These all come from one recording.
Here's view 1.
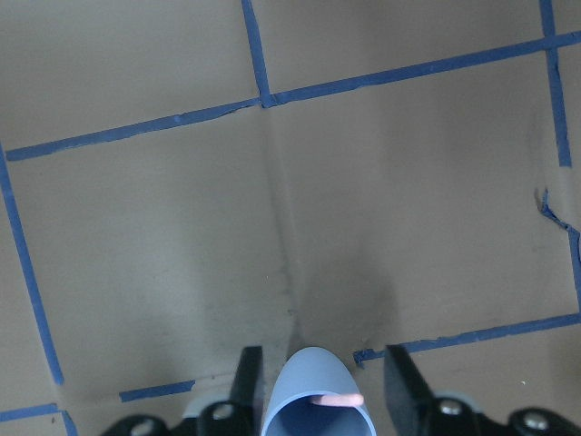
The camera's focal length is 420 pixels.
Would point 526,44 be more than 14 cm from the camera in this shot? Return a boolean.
true

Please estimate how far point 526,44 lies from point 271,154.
23.0 cm

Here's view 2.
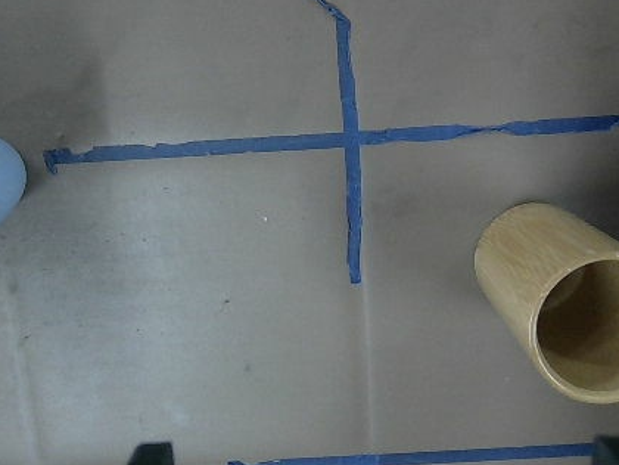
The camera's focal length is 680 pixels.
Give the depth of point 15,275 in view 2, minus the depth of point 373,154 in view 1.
12.7 cm

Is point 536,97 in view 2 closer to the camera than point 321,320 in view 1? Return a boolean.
false

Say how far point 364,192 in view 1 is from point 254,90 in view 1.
12.8 cm

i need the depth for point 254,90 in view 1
35.8 cm

